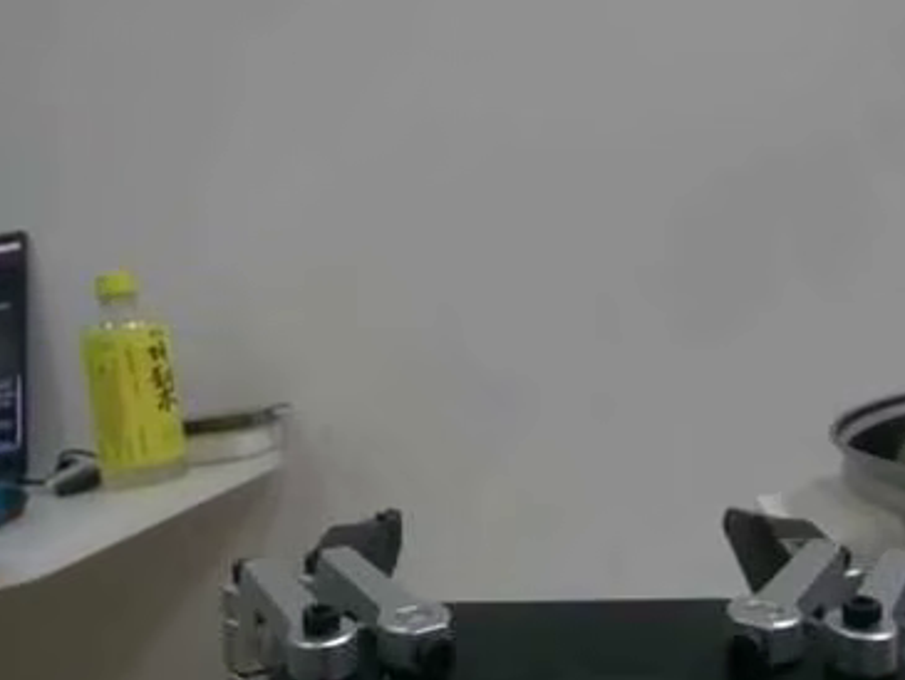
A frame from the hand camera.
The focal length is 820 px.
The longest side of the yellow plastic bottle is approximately 6.6in.
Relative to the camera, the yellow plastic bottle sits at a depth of 24.9in.
